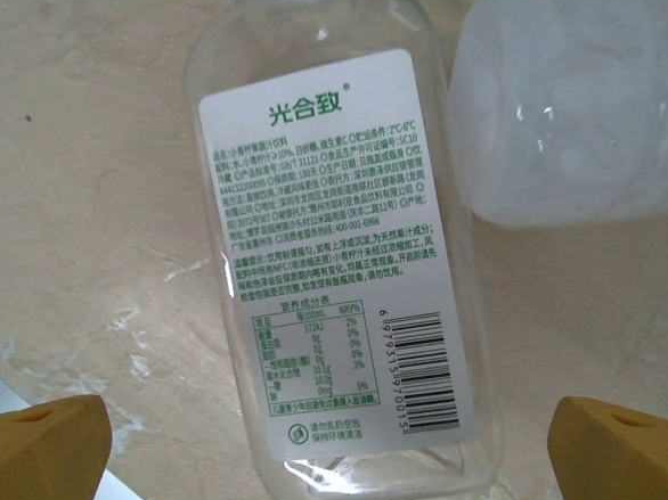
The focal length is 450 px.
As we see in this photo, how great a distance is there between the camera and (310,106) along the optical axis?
0.10 m

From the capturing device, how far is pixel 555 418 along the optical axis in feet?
0.30

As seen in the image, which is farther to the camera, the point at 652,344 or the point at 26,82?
the point at 26,82

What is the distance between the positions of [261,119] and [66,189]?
9.6 cm

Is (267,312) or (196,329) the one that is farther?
(196,329)

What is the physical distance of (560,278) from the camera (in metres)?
0.14

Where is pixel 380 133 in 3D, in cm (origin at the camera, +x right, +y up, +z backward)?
(1.1, 2.7, -10.3)

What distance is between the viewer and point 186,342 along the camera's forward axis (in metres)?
0.16

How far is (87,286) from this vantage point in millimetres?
160

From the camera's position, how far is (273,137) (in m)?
0.11

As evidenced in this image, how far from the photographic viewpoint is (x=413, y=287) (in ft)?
0.34

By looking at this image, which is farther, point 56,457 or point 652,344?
point 652,344

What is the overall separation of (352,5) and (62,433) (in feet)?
0.46

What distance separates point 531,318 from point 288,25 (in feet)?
0.40

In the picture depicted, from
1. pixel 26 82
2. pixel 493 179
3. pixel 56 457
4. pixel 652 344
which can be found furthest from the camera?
pixel 26 82

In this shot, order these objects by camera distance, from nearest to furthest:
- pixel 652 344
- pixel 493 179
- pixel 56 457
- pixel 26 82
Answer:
pixel 56 457 < pixel 493 179 < pixel 652 344 < pixel 26 82

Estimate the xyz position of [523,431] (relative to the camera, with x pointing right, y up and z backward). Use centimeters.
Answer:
(6.1, -5.8, -14.3)

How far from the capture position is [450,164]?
106 mm

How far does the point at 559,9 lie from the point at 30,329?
19.0cm

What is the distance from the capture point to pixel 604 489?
7.6cm

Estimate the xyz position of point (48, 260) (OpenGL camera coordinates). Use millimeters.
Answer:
(-105, -4, -162)

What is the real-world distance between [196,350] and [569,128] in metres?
0.13

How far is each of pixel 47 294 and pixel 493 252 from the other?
158 millimetres
